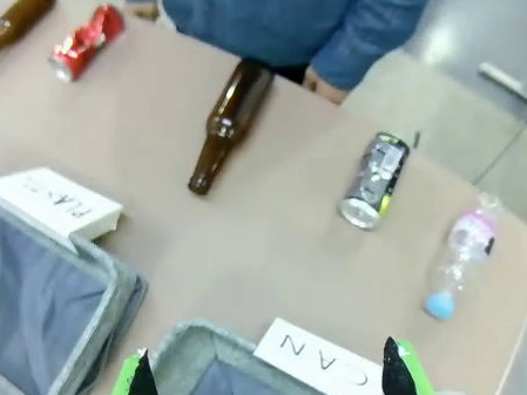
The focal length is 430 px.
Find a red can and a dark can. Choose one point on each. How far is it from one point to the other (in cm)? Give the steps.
Red can: pixel (87, 40), depth ~ 52.9 cm
Dark can: pixel (375, 181), depth ~ 47.5 cm
Difference across the image ~ 43.9 cm
Depth difference = 52.9 - 47.5 = 5.4 cm
Total distance = sqrt(difference across the image**2 + depth difference**2) = sqrt(43.9**2 + 5.4**2) = 44.2 cm
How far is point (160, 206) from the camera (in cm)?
50.6
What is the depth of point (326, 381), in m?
0.364
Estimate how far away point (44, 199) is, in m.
0.417
